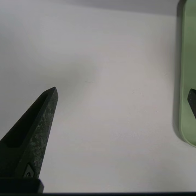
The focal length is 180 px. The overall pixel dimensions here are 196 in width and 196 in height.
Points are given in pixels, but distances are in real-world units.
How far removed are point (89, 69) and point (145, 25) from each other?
0.125 meters

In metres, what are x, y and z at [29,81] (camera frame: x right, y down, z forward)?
(-0.111, -0.027, 0.292)

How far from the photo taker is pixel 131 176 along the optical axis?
27.7 centimetres

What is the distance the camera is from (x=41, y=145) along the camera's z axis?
3.43 inches

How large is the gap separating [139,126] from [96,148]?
7.8 centimetres

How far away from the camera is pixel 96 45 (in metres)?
0.298

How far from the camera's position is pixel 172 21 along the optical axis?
30.2 centimetres

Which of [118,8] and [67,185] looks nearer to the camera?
[67,185]

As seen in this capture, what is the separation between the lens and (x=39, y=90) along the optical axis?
0.291 metres

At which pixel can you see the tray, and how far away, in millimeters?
[194,81], 290 millimeters

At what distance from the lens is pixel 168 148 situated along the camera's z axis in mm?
281

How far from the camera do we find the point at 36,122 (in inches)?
3.27

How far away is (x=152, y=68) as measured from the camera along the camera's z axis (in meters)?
0.294

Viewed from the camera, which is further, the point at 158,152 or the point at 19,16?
the point at 19,16

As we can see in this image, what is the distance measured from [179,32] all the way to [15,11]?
28.4 centimetres

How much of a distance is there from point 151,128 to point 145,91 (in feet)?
0.205

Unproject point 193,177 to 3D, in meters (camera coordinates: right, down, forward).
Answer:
(0.157, 0.132, 0.276)
